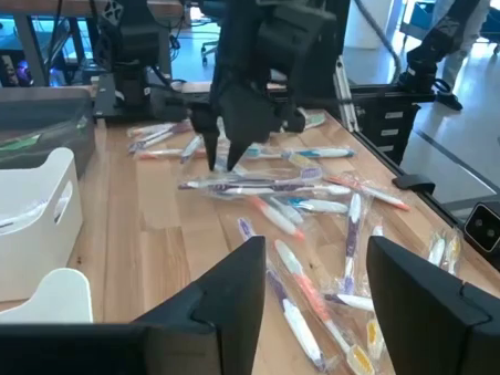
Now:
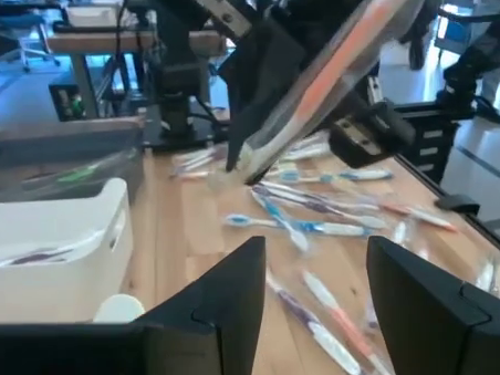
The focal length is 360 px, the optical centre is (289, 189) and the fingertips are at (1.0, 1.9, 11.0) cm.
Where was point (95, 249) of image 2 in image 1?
[35, 222]
